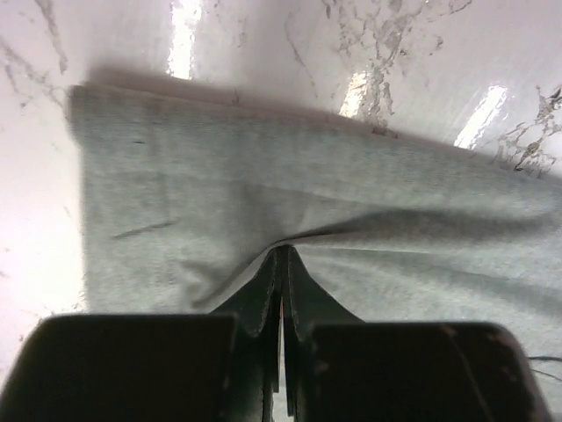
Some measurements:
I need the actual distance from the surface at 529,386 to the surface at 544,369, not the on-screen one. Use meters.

roughly 0.259 metres

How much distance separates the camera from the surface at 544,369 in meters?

roughly 0.224 metres

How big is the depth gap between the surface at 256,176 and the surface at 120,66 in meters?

roughly 0.026 metres

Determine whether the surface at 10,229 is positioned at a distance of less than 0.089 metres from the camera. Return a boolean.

false

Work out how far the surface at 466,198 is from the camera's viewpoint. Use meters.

roughly 0.137 metres

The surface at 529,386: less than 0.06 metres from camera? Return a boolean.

true

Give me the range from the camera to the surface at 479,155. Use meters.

roughly 0.128 metres

